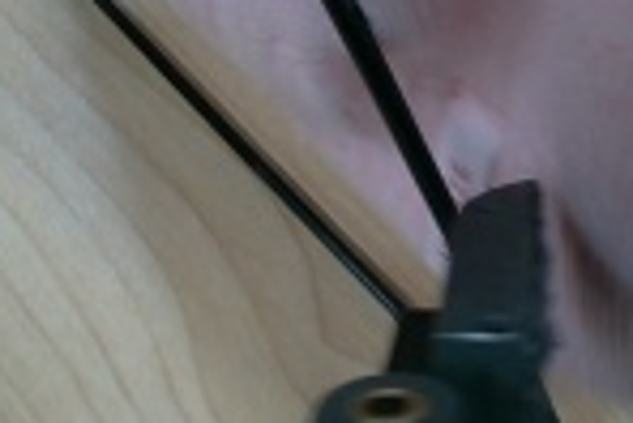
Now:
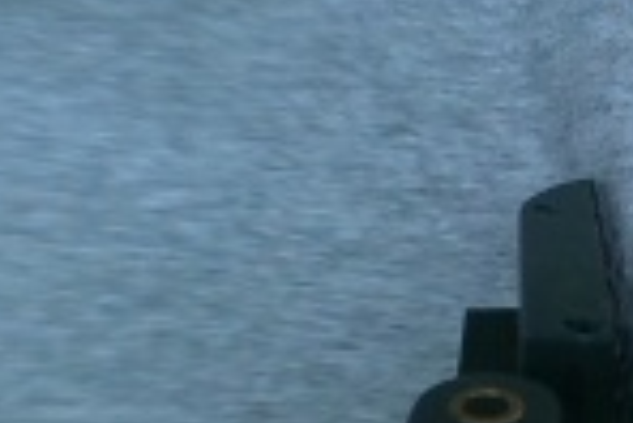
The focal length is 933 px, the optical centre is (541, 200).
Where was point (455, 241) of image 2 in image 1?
out of view
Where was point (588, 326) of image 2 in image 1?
on the gripper
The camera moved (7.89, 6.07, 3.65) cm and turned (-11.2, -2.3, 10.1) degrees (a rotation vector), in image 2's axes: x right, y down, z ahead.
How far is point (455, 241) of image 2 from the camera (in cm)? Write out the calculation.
Same point in image 1: out of view, so can't triangulate
Depth ≈ 10.2 cm
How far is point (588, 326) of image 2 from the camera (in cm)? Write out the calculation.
Same point in image 1: it moves with the camera, so can't triangulate
Depth ≈ 7.9 cm
